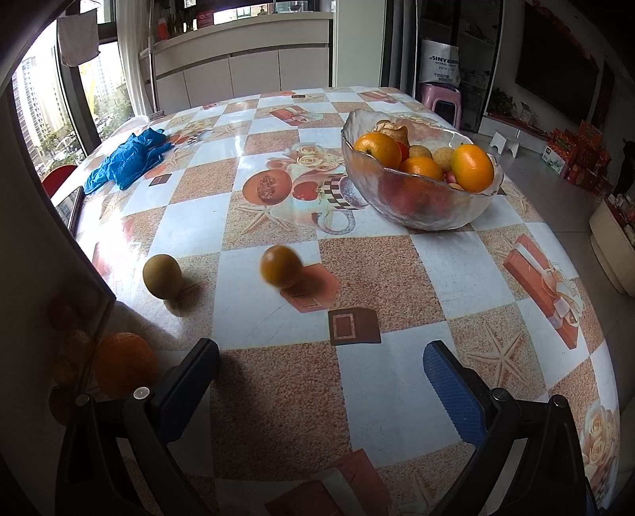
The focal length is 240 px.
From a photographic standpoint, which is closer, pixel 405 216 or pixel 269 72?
pixel 405 216

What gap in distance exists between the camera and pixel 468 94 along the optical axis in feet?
4.344

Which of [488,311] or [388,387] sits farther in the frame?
[488,311]

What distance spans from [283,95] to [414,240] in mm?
418

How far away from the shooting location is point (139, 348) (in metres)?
0.086

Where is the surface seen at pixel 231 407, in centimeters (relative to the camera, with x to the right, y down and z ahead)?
(-4.1, 6.3, 9.6)

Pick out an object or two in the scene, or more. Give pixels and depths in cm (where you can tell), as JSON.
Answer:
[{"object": "larger orange", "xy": [124, 369], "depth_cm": 7.5}, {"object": "small orange fruit", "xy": [281, 265], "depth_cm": 11.8}, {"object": "glass bowl", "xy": [421, 206]}, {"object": "dark framed panel", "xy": [76, 206]}, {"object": "yellow-green round fruit", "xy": [162, 276], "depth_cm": 11.9}]

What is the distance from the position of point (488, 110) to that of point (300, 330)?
8.104 feet

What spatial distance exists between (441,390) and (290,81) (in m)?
1.562

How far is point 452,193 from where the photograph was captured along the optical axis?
0.116 m

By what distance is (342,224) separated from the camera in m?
0.164

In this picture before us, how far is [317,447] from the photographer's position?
3.40 inches

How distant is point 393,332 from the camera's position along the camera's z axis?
0.119m

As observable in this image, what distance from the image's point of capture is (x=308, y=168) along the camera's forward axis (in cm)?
20.9

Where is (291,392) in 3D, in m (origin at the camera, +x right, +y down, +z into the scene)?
(-0.013, 0.055, 0.101)

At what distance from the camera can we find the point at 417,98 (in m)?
1.160

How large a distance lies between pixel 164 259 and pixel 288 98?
0.400 metres

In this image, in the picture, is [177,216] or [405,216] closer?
[405,216]
